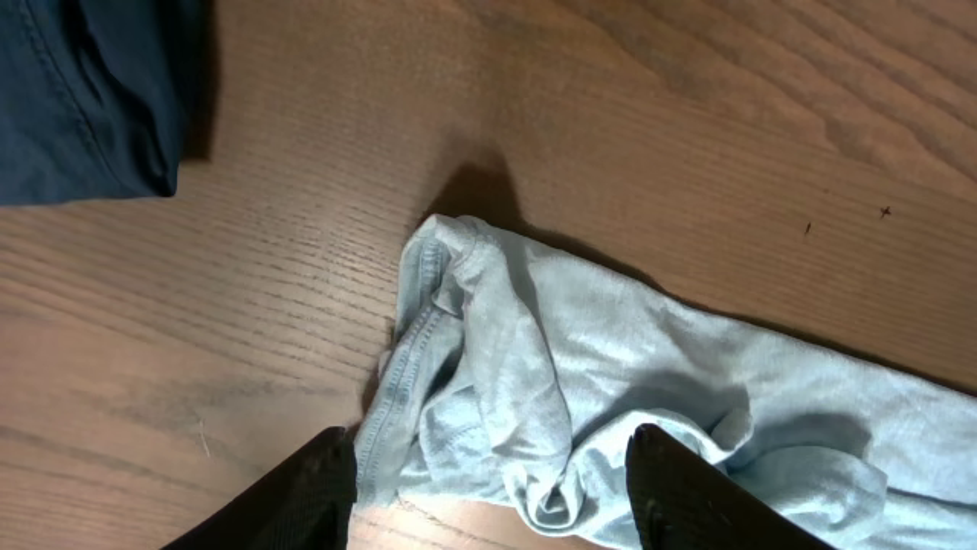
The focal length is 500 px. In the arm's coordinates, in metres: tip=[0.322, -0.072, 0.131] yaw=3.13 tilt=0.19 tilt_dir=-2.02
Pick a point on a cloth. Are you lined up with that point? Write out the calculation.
Cloth: pixel (547, 356)
Spot straight below the gripper: (466, 275)
Offset right in the image: about 0.036 m
Offset up in the image: about -0.041 m
Image right, in the arm's axes = (cos(yaw), sin(yaw)) = (cos(3.13), sin(3.13)) = (-1.000, 0.012)
Image up, in the arm's axes = (-sin(yaw), cos(yaw)) = (-0.012, -1.000)
Move = offset right * image right + offset up * image up = 0.036 * (-1.000, 0.012) + (-0.041) * (-0.012, -1.000) = (-0.036, 0.041) m
New position = tip + move = (0.322, -0.072) + (-0.036, 0.041) = (0.286, -0.031) m
Length of the move = sqrt((-0.036)^2 + 0.041^2) = 0.055 m
Lined up (within 0.02 m)? 0.055 >= 0.02, so no
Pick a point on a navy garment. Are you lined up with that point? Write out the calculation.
Navy garment: pixel (99, 55)
Spot straight below the gripper: (466, 275)
Offset right in the image: about -0.125 m
Offset up in the image: about 0.083 m
Image right, in the arm's axes = (cos(yaw), sin(yaw)) = (cos(3.13), sin(3.13)) = (-1.000, 0.012)
Image up, in the arm's axes = (-sin(yaw), cos(yaw)) = (-0.012, -1.000)
Move = offset right * image right + offset up * image up = -0.125 * (-1.000, 0.012) + 0.083 * (-0.012, -1.000) = (0.124, -0.085) m
New position = tip + move = (0.322, -0.072) + (0.124, -0.085) = (0.446, -0.157) m
Length of the move = sqrt(0.124^2 + (-0.085)^2) = 0.150 m
Lined up (within 0.02 m)? 0.150 >= 0.02, so no
